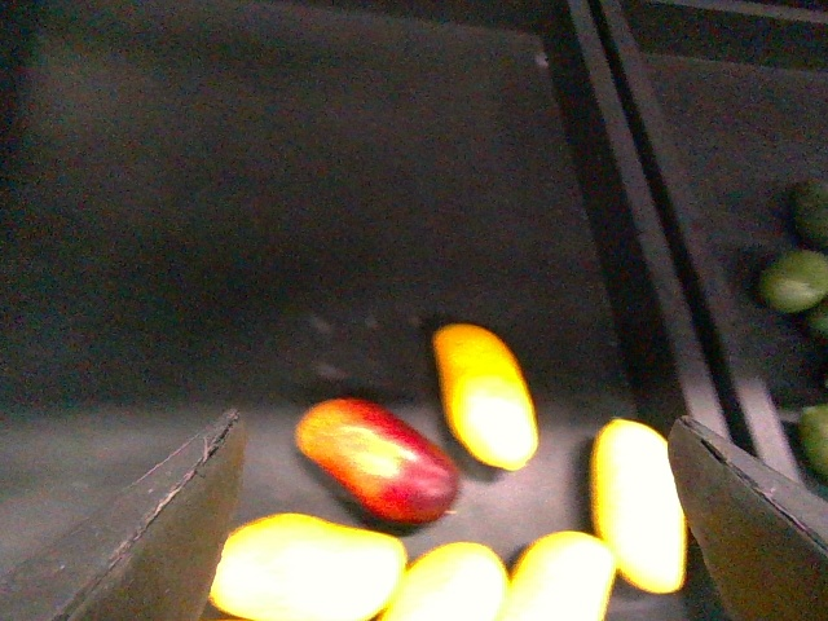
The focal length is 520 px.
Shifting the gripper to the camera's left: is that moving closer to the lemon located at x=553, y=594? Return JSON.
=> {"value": "no"}
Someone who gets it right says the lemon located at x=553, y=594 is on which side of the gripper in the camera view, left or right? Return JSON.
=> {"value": "right"}
